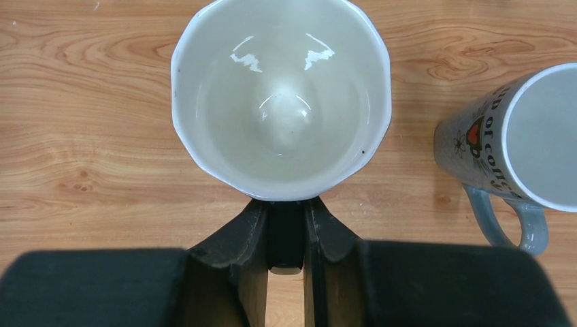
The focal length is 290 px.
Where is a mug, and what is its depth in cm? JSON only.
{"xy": [281, 63], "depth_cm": 12.4}
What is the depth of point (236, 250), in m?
0.08
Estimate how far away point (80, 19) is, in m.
0.22
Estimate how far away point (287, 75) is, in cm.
12.5
